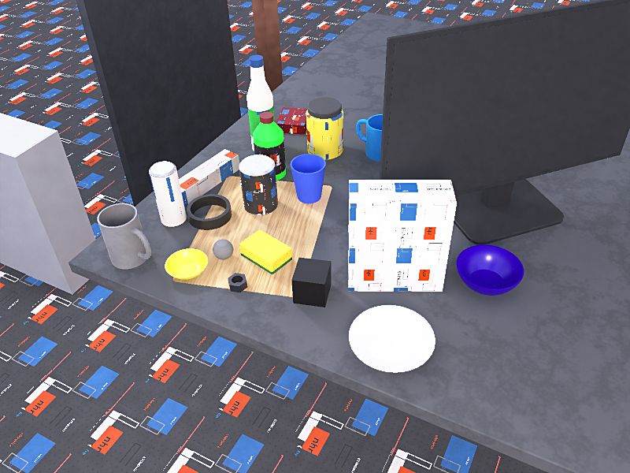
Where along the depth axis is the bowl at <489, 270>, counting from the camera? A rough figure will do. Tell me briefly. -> I'd estimate 1124 mm.
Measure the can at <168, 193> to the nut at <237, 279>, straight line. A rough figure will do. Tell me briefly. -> 232 mm or so.
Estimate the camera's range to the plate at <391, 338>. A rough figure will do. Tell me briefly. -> Close to 1007 mm.
